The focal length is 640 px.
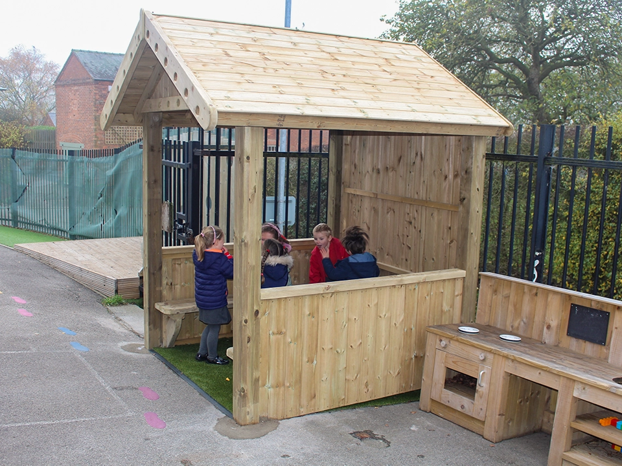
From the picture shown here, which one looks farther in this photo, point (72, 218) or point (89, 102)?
point (89, 102)

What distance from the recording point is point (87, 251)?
36.8ft

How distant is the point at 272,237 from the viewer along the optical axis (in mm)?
6576

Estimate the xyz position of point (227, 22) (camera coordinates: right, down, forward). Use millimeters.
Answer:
(-790, -1980, 6084)

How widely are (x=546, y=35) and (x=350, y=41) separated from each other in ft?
49.7

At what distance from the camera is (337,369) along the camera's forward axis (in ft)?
18.7

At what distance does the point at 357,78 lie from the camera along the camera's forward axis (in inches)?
231

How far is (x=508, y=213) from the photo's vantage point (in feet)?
41.4

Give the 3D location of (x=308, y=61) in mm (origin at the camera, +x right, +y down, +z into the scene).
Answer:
(-26, -1554, 5848)

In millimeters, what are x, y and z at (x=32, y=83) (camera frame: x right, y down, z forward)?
(-26841, -14436, 62392)

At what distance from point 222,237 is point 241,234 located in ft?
4.52

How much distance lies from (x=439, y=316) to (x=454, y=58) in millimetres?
15106

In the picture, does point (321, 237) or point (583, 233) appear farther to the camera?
point (321, 237)

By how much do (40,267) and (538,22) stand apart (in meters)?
15.9

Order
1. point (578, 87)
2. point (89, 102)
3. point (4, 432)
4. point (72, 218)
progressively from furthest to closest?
point (89, 102)
point (578, 87)
point (72, 218)
point (4, 432)

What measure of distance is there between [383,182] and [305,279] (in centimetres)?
160

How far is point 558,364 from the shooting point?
4.86m

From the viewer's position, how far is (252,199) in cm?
500

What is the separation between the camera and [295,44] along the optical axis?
6.11 meters

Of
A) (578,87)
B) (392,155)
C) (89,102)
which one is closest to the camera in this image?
(392,155)

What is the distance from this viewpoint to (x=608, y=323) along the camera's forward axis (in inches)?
202

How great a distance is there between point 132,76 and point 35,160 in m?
10.7

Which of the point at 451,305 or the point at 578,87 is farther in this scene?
the point at 578,87
